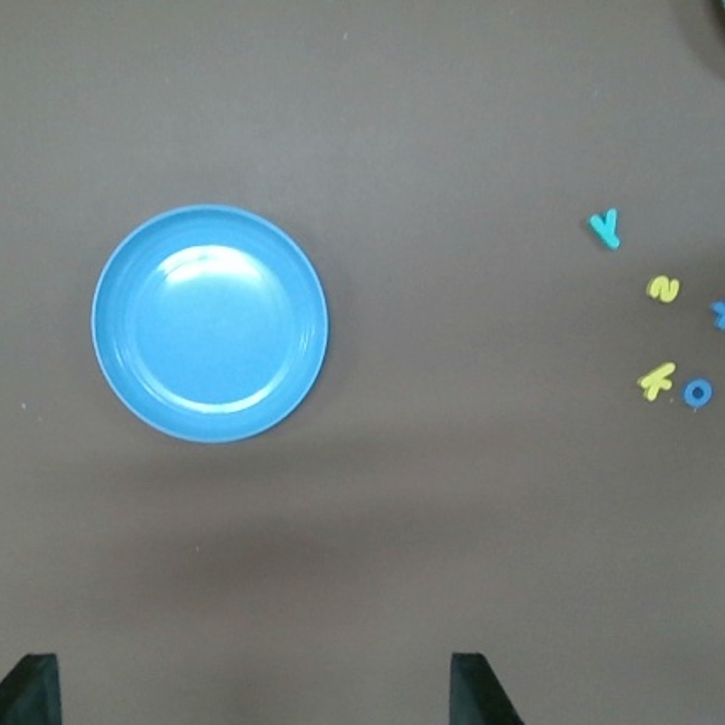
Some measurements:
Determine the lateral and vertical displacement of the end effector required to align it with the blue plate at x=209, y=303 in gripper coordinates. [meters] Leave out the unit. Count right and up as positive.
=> (-0.068, 0.124)
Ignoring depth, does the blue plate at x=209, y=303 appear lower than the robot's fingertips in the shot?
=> no
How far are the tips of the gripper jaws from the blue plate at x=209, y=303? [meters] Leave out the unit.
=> 0.440
